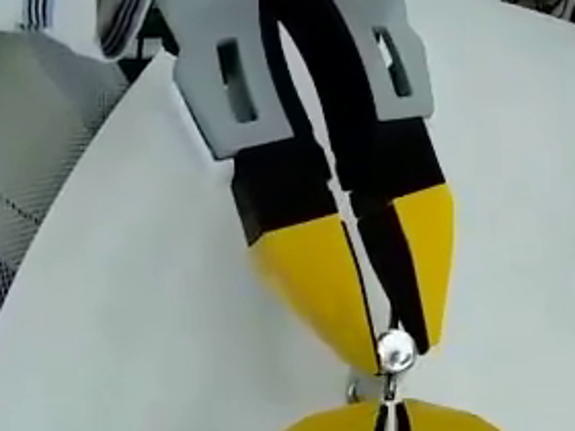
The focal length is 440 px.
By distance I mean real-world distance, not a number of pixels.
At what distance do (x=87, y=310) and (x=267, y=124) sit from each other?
5.60 inches

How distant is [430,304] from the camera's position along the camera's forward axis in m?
0.118

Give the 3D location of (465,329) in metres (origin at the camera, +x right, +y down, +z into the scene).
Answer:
(0.080, 0.053, 0.184)

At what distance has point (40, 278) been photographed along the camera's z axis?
8.02 inches

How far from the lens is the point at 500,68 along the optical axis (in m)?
0.311

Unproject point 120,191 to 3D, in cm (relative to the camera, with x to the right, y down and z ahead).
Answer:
(-9.7, -1.3, 23.7)

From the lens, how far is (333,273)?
0.353ft

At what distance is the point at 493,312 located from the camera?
0.188 m

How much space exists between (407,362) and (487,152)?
0.604 feet

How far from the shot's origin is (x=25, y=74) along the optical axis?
248 millimetres

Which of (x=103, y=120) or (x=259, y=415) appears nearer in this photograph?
(x=259, y=415)

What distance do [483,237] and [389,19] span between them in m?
0.136

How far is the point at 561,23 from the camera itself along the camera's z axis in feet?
1.236

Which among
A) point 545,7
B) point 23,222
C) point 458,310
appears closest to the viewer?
point 458,310

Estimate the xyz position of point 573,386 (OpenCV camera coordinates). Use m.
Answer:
(0.131, 0.083, 0.161)

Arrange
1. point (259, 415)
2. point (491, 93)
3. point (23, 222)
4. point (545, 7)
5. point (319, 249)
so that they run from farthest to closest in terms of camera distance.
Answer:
point (545, 7)
point (491, 93)
point (23, 222)
point (259, 415)
point (319, 249)

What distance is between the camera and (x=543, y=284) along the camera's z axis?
195 mm

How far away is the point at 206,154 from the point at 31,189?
0.439ft

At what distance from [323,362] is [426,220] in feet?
0.292

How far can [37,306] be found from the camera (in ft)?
0.636

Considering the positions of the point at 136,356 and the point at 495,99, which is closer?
the point at 136,356

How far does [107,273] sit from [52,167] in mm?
117

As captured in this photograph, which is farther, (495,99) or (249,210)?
(495,99)
